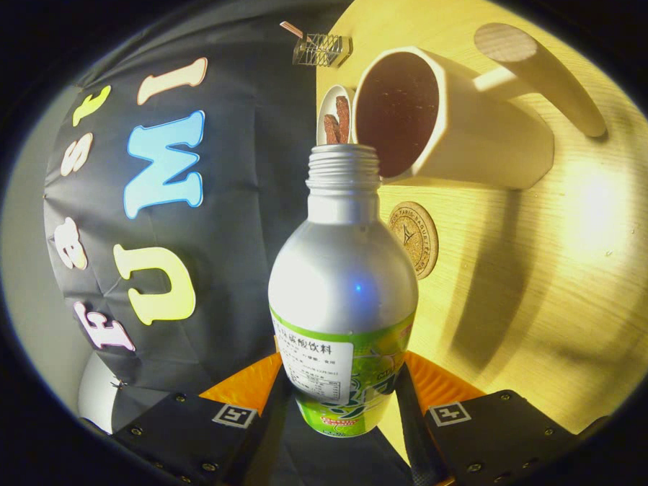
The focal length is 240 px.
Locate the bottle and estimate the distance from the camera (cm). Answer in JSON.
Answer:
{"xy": [343, 278], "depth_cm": 7.5}

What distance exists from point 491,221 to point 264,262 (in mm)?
613

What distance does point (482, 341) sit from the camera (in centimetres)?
17.3

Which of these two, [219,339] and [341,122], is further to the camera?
[219,339]

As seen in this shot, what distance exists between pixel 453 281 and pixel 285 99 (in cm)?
70.0

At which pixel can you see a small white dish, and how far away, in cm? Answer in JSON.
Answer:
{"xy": [330, 108], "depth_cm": 42.1}

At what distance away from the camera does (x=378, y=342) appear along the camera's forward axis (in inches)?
3.02

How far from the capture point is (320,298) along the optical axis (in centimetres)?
7.5

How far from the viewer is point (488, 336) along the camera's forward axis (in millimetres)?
167

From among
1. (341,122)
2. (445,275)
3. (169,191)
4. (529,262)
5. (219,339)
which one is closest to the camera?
(529,262)

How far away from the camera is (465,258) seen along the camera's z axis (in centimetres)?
19.2

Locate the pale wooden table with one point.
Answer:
(561, 278)

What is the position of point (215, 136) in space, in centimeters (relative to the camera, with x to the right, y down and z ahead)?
(-31.7, -35.2, 56.2)

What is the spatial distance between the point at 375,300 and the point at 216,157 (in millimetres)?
670

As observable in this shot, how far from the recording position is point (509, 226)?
140mm

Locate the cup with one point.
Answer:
(445, 120)

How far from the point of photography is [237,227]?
0.638 metres

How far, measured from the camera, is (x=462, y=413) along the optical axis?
52 millimetres

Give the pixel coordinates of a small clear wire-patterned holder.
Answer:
(321,48)

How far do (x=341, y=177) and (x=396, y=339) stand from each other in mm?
73

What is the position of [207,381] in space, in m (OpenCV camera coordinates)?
(-0.494, 0.625, 0.717)

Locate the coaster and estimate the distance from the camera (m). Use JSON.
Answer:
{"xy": [415, 239], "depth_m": 0.256}

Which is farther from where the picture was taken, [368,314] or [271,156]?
[271,156]
